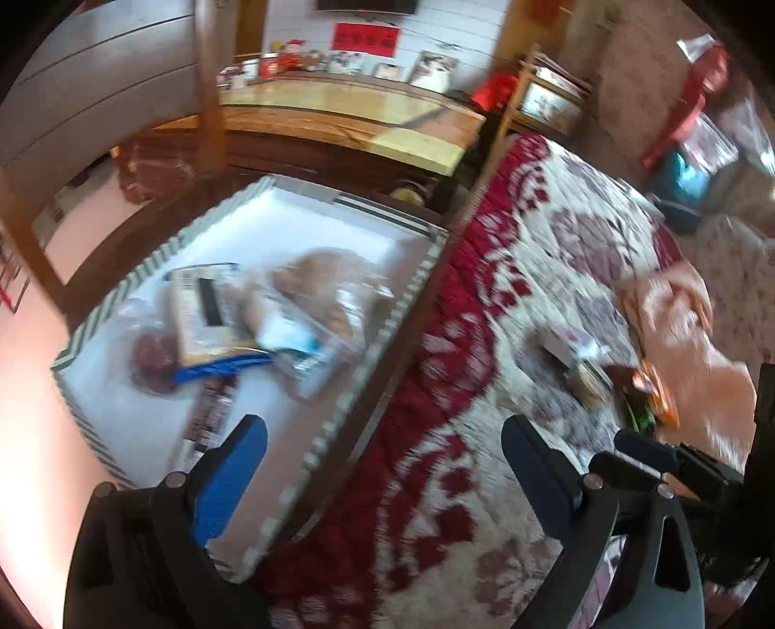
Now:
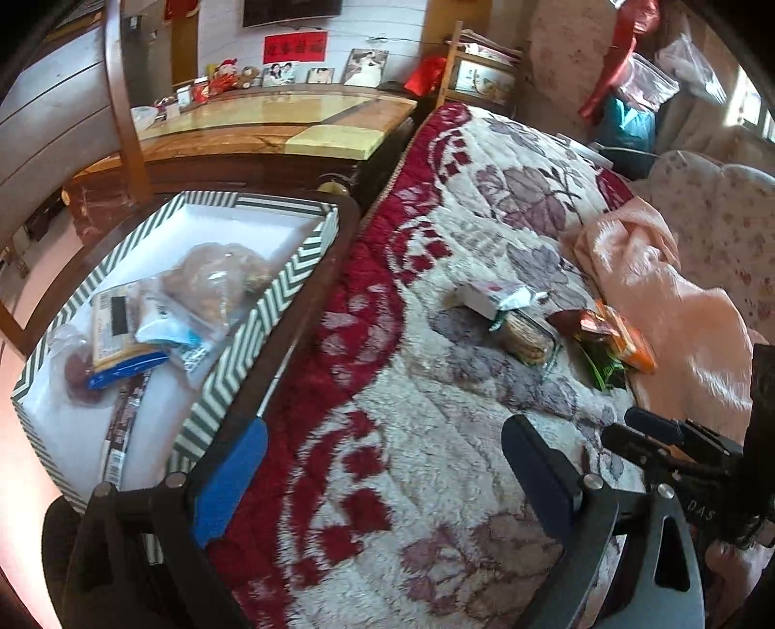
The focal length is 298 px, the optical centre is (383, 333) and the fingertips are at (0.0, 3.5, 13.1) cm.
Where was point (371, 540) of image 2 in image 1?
[455, 549]
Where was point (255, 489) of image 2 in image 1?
[346, 498]
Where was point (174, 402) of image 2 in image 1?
[277, 410]
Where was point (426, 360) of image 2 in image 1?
[515, 395]
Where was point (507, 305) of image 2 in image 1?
[581, 356]
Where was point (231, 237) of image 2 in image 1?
[327, 235]
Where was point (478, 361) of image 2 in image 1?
[553, 402]
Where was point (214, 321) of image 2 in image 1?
[342, 333]
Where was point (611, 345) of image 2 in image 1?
[648, 400]
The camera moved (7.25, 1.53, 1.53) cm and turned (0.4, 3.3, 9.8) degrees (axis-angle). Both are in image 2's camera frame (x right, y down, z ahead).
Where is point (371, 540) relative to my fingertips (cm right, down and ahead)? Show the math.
In image 1: (455, 549)
Lens distortion: too large to triangulate
Depth ≈ 14.9 cm
Right of the camera ≈ -0.7 cm
Down from the camera ≈ 12.5 cm
Offset = (right, down, depth) − fingertips = (-0.7, 12.5, 14.9) − (0.0, 3.5, 13.1) = (-0.7, 9.0, 1.8) cm
Between the fingers? no
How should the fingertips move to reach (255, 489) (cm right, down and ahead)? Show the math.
In image 1: (346, 498)
Lens distortion: too large to triangulate
Depth ≈ 16.5 cm
Right of the camera ≈ -8.4 cm
Down from the camera ≈ 10.3 cm
Offset = (right, down, depth) − fingertips = (-8.4, 10.3, 16.5) − (0.0, 3.5, 13.1) = (-8.4, 6.8, 3.4) cm
Between the fingers? no
